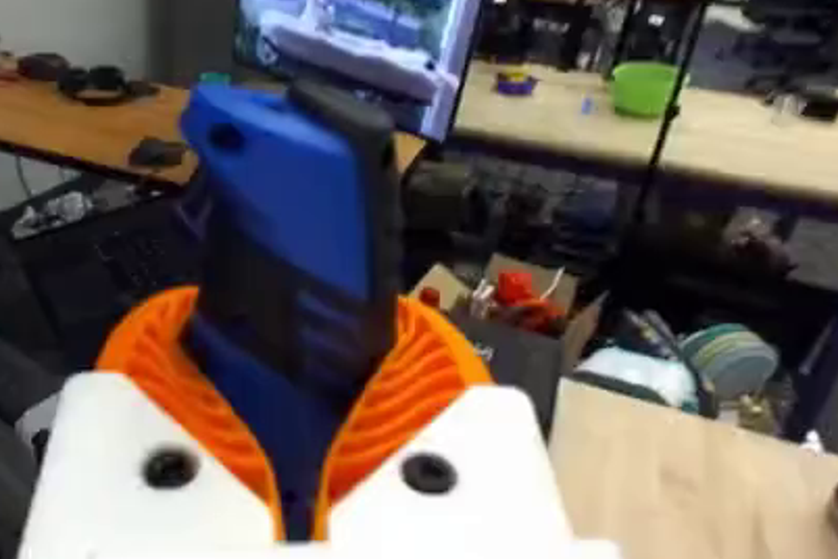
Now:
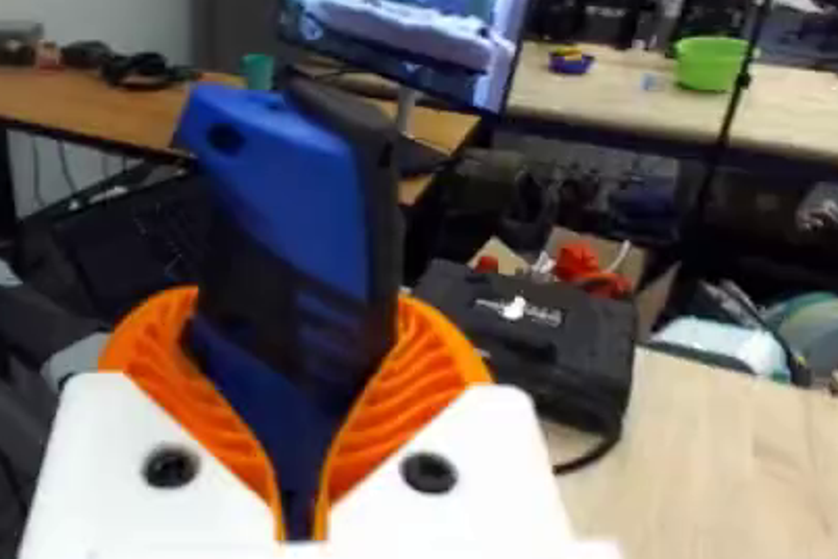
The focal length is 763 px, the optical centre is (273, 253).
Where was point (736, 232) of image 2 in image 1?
[667, 250]
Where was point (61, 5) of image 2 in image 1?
[16, 15]
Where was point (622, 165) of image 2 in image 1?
[565, 179]
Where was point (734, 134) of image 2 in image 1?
[664, 160]
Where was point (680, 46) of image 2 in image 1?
[617, 72]
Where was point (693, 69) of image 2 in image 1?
[628, 94]
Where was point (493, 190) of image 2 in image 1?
[442, 204]
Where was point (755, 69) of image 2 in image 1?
[685, 97]
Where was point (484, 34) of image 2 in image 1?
[431, 67]
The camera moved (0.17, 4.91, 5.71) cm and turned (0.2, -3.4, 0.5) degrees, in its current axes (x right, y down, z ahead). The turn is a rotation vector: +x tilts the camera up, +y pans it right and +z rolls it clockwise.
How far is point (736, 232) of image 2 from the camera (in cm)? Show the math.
Same point in image 1: (667, 250)
Lens distortion: small
Corrected for the turn = (667, 250) rotated by (-0.2, 3.4, -0.5) degrees = (726, 249)
Parallax in y = 249 - 232 = 17 px
Pixels from centre = 249 - 253 = -4 px
Depth = (focal length × move down - pixels from centre × move ahead) / parallax = (763 × 4.91 - (-4) × 5.71) / 17 = (3746.33 - (-22.84)) / 17 = 3769.17 / 17 = 221.7 cm
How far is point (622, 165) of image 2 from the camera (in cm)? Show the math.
Same point in image 1: (565, 179)
Lens distortion: small
Corrected for the turn = (565, 179) rotated by (-0.2, 3.4, -0.5) degrees = (617, 177)
Parallax in y = 177 - 165 = 12 px
Pixels from centre = 177 - 253 = -76 px
Depth = (focal length × move down - pixels from centre × move ahead) / parallax = (763 × 4.91 - (-76) × 5.71) / 12 = (3746.33 - (-433.96)) / 12 = 4180.29 / 12 = 348.4 cm
